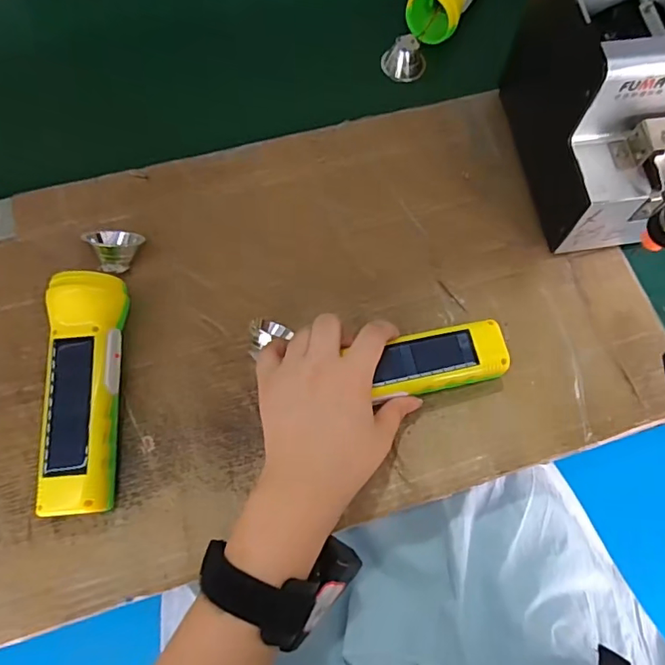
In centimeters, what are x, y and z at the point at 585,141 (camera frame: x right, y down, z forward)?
(18.8, -14.2, 36.6)

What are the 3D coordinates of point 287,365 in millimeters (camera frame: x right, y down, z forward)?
(-28, 22, 338)

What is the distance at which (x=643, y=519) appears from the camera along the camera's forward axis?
53.0cm

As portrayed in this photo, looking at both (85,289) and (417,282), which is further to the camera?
(417,282)

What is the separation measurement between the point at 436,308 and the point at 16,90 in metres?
0.745

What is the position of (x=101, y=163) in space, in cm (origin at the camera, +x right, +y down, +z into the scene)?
(-38.2, -28.2, 90.0)

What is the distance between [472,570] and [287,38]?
94.4 cm

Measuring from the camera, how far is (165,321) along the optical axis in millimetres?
420

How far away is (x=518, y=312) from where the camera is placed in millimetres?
411

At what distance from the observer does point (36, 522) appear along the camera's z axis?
37.4 centimetres

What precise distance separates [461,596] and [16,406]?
36.4cm

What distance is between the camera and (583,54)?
33.1cm

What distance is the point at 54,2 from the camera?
2.570ft

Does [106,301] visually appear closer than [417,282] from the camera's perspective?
Yes

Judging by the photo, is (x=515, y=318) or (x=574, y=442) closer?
(x=574, y=442)

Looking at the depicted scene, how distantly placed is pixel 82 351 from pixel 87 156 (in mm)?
635

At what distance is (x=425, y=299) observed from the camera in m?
0.419

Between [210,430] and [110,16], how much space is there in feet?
2.454

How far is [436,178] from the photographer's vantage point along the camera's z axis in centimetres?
45.6

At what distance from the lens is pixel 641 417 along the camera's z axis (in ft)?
1.225

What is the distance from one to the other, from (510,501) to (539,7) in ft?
1.293
